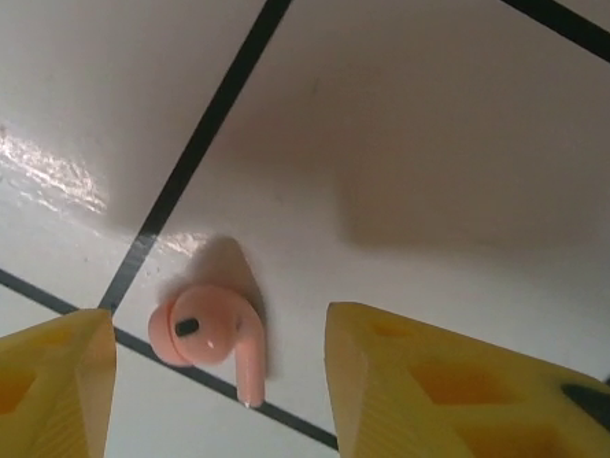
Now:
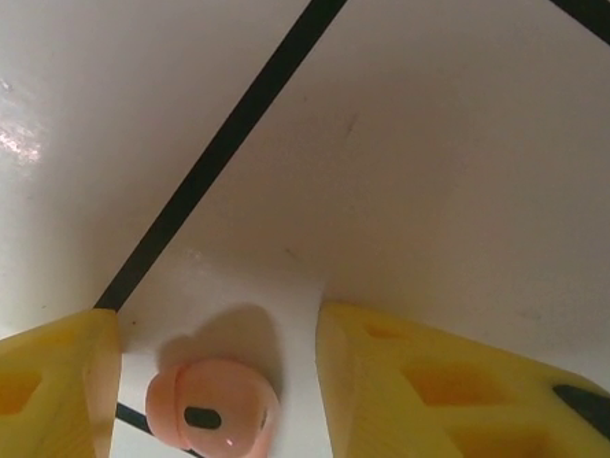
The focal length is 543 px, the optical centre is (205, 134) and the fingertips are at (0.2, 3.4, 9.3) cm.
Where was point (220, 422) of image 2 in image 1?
[200, 327]
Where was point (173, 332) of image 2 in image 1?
[169, 273]
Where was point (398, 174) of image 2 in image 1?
[353, 127]
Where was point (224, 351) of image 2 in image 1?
[207, 279]
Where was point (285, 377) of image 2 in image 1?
[267, 300]
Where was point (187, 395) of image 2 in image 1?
[177, 316]
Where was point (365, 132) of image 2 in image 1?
[323, 94]
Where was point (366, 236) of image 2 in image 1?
[330, 181]
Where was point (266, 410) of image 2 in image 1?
[241, 317]
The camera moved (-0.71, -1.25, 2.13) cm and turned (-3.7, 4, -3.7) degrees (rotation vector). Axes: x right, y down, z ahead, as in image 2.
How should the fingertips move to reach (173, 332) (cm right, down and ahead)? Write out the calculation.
Match in image 1: (169, 273)
Lens distortion: small
Without the rotation = (169, 273) rotated by (3.7, -4, 3.7) degrees = (124, 233)
Disparity in y = 233 - 332 = -99 px
Pixels from centre = 233 - 134 = 99 px
Depth = (focal length · move down - pixels from centre · move ahead) / disparity = (543 · (-1.25) - 99 · 2.13) / (-99) = (-678.75 - 210.87) / (-99) = -889.62 / (-99) = 9.0 cm
Right of the camera = (x - centre x) · depth / focal length = (173 - 205) · 9.0 / 543 = -0.5 cm
Down from the camera = (y - centre y) · depth / focal length = (332 - 134) · 9.0 / 543 = 3.3 cm
Offset = (right, down, depth) - fingertips = (-0.5, 3.3, 9.0) - (0.2, 3.4, 9.3) = (-0.7, -0.1, -0.3) cm
Would closing now pinch that exact spot? yes
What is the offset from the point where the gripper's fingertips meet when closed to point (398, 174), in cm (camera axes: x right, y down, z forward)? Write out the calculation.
Match in image 1: (353, 127)
Lens distortion: small
Without the rotation = (353, 127) rotated by (3.7, -4, 3.7) degrees = (315, 100)
Disparity in x = 315 - 398 = -83 px
Pixels from centre = 315 - 205 = 110 px
Depth = (focal length · move right - pixels from centre · move ahead) / disparity = (543 · (-0.71) - 110 · 2.13) / (-83) = (-385.53 - 234.3) / (-83) = -619.83 / (-83) = 7.5 cm
Right of the camera = (x - centre x) · depth / focal length = (398 - 205) · 7.5 / 543 = 2.7 cm
Down from the camera = (y - centre y) · depth / focal length = (174 - 134) · 7.5 / 543 = 0.6 cm
Offset = (right, down, depth) - fingertips = (2.7, 0.6, 7.5) - (0.2, 3.4, 9.3) = (2.5, -2.8, -1.8) cm
Would closing now pinch that exact spot? no
